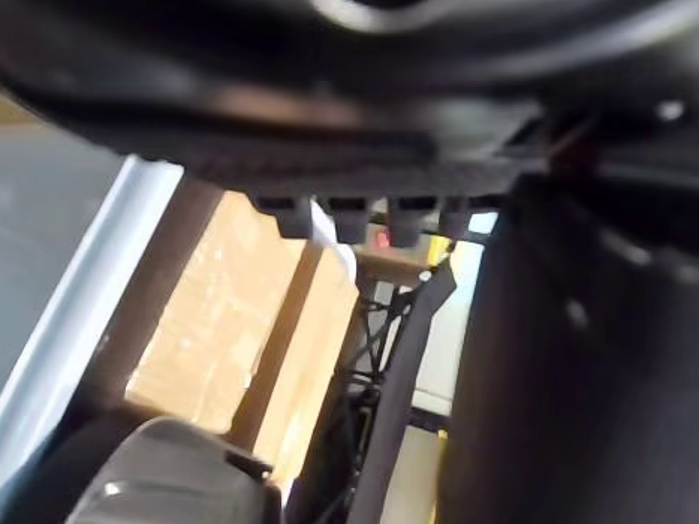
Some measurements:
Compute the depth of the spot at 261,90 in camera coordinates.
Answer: It's roughly 0.053m from the lens.
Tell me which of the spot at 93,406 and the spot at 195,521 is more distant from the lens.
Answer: It's the spot at 195,521.
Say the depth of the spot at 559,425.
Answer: I'd estimate 0.045m.
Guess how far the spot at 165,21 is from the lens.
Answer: 0.049m.
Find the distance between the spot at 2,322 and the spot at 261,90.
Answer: Straight line: 0.305m.
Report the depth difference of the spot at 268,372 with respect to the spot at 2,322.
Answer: The spot at 268,372 is 0.190m farther back.
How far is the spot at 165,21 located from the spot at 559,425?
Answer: That's roughly 0.059m.
